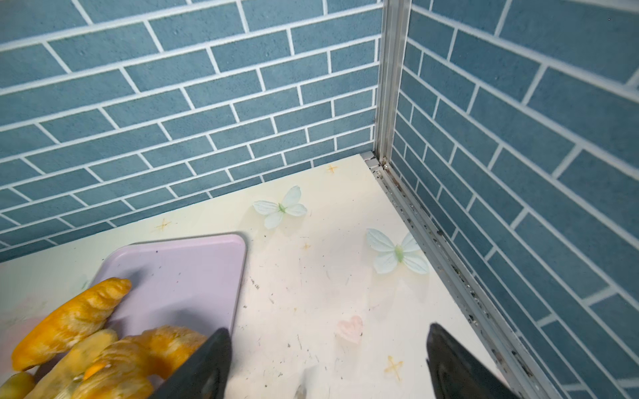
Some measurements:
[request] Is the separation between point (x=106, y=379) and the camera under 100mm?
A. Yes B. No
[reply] B
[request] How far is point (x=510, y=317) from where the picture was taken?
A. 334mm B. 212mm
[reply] A
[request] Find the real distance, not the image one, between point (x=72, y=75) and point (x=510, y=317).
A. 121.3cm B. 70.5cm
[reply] B
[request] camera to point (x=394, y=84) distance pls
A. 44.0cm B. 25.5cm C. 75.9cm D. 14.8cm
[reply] A
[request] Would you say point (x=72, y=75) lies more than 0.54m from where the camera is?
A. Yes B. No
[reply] B
